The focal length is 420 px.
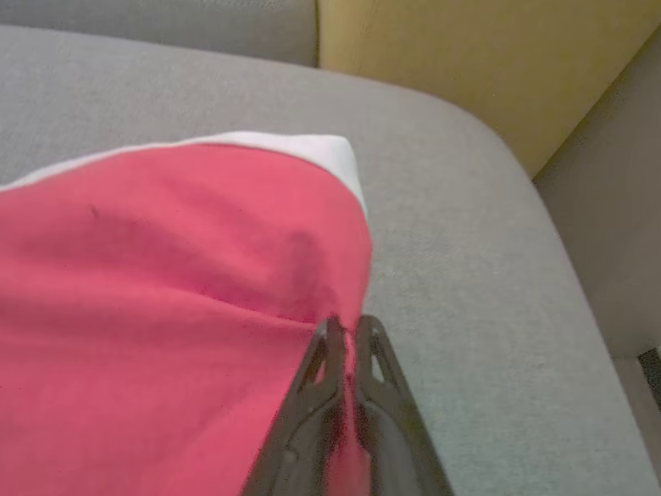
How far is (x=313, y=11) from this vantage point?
20.02 inches

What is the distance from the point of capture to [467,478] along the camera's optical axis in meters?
0.163

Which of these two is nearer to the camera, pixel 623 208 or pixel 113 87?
pixel 113 87

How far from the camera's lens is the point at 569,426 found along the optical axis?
19.3cm

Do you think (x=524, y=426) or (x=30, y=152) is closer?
(x=524, y=426)

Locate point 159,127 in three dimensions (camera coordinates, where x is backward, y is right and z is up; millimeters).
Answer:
(-248, -97, 68)

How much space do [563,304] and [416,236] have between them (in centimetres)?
10.2

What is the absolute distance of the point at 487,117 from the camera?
453mm

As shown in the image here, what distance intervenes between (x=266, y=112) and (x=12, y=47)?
0.163m

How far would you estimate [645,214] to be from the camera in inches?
16.72

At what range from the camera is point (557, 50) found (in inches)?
15.73

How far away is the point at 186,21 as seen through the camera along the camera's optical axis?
433 mm

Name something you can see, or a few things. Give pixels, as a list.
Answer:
- red garment (56, 340)

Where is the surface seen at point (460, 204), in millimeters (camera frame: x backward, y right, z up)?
(-276, 85, 28)

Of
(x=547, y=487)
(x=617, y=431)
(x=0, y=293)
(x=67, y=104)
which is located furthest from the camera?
(x=67, y=104)

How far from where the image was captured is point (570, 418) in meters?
0.196

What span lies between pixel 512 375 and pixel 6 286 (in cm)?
21.9

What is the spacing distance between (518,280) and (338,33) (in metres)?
0.334
